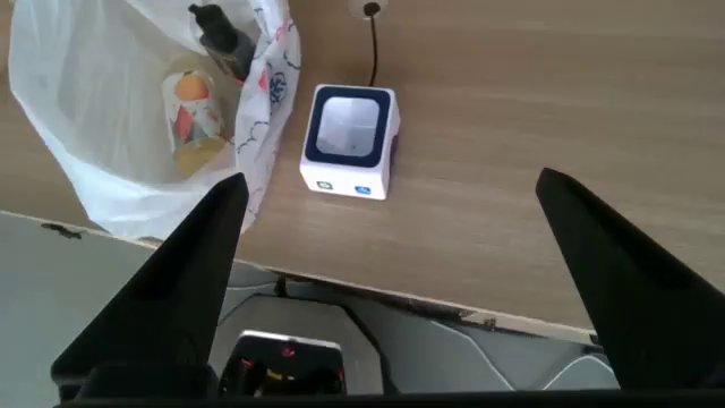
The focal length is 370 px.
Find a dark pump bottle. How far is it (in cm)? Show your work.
Position in the image: (228, 44)
Edges: (208, 52), (234, 26)
Span in the image = sqrt((234 - 208)**2 + (52 - 26)**2) = 37 px
True span ~ 4.3 cm
Depth = focal length * true span / span in the image = 370 * 4.3 / 37 = 43.0 cm
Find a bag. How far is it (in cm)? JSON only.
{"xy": [94, 49], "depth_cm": 38.7}
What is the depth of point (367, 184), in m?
0.399
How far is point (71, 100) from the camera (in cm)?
34.4
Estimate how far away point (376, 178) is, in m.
0.387
